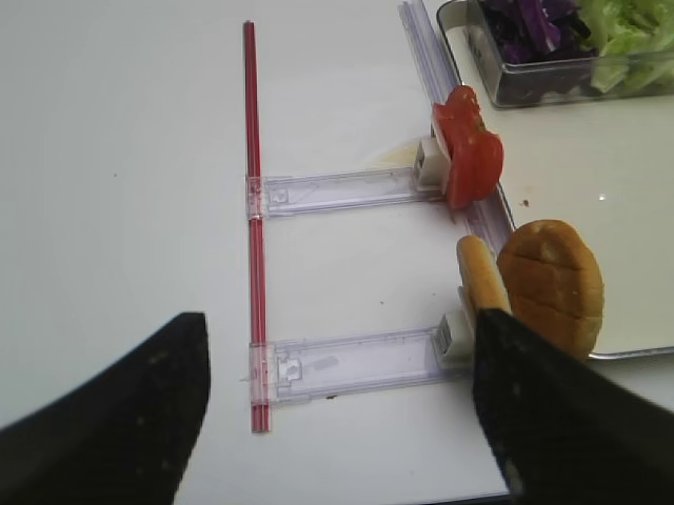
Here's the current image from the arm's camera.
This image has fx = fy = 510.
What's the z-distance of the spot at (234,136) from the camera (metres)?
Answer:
0.444 m
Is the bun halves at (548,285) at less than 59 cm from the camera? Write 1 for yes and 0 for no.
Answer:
1
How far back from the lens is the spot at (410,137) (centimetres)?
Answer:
44.0 cm
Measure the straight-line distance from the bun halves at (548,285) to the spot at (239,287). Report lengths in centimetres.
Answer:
20.2 cm
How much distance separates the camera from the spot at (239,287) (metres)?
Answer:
0.365 m
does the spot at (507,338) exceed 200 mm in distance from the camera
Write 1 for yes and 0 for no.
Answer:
0
